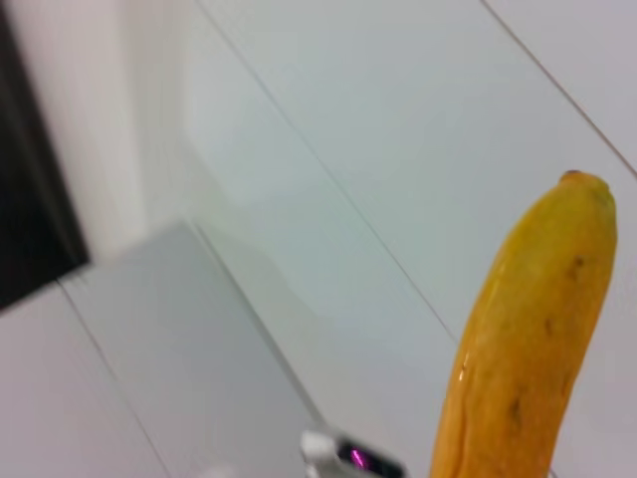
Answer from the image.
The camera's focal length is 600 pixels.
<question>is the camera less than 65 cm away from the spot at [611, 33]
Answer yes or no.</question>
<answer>Yes.</answer>
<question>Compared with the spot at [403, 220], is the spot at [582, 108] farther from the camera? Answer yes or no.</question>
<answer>No.</answer>
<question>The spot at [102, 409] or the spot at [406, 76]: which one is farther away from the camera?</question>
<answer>The spot at [102, 409].</answer>
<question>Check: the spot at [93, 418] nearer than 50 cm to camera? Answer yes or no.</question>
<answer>No.</answer>
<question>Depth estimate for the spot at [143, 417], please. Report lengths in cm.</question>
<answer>107.8 cm.</answer>
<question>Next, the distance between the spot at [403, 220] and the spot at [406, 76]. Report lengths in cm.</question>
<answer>16.4 cm.</answer>
